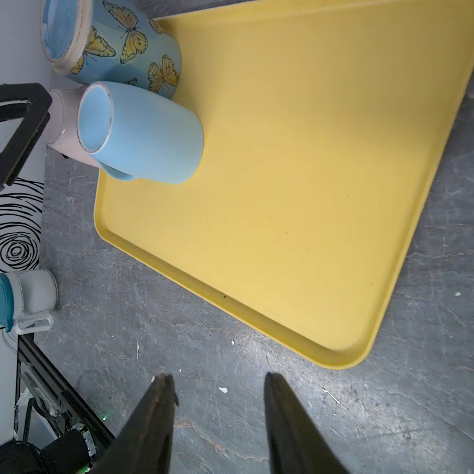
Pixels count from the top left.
Would cropping away the left half of this picture keep the sky-blue mug seen at (141, 134) in view?
no
Viewed upside down, would the butterfly mug seen at (101, 42) look higher in the photo than the sky-blue mug seen at (141, 134)?
no
When the gripper slides sideways to push the sky-blue mug seen at (141, 134), which side of the gripper leads, right or left, from the camera's view?
left
